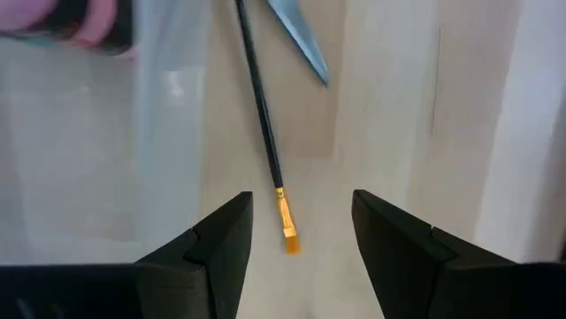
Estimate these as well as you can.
Pointing the TCP at the scissor blade located at [299, 40] means moving it in the image up.
To center the thin dark brush located at [263, 105] on the tool axis, the gripper moves 0.020 meters to the left and 0.026 meters up.
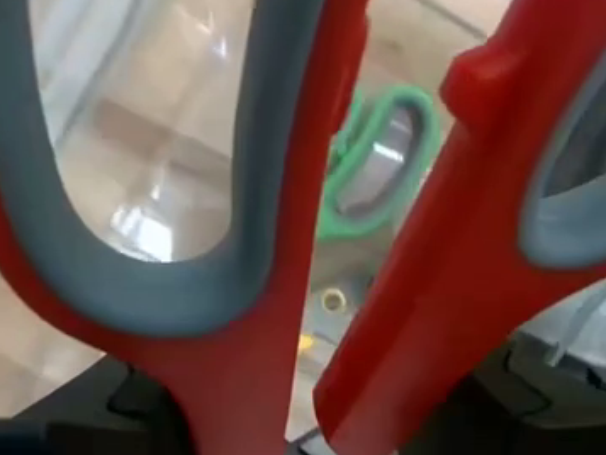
Pointing the TCP at the red-handled scissors located at [274, 204] means moving it in the image up.
